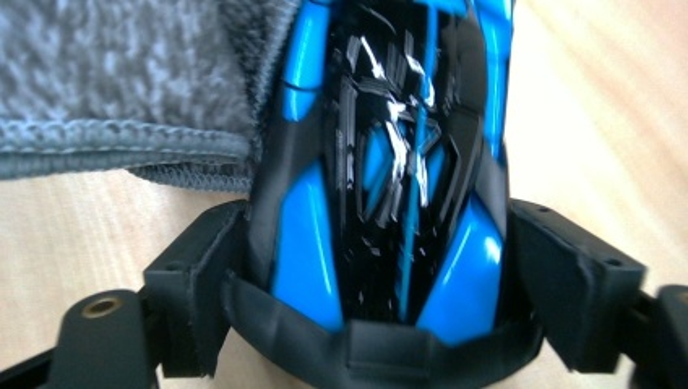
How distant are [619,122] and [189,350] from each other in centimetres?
15.5

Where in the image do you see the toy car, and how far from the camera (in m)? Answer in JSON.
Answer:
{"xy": [390, 161], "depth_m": 0.074}

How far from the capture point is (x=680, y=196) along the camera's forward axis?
12.4cm

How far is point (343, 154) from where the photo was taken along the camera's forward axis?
0.244 feet

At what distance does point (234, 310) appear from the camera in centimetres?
7.1

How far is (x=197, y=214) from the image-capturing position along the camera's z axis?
11.1 cm

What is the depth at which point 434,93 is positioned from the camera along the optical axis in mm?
74

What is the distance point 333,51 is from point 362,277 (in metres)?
0.05

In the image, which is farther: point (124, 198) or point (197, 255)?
point (124, 198)

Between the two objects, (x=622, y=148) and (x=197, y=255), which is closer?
(x=197, y=255)

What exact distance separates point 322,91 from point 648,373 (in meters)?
0.08

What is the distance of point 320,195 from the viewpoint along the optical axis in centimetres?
7.3

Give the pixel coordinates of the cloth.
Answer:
(106, 81)

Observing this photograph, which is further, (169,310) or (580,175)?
(580,175)

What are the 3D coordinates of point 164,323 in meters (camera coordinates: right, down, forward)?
(-0.031, 0.022, 0.061)

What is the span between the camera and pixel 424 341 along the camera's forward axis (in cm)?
6.3

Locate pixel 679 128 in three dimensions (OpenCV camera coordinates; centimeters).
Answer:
(12.5, -2.5, 13.0)

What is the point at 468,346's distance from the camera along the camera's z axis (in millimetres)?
67

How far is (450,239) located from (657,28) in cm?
14.3
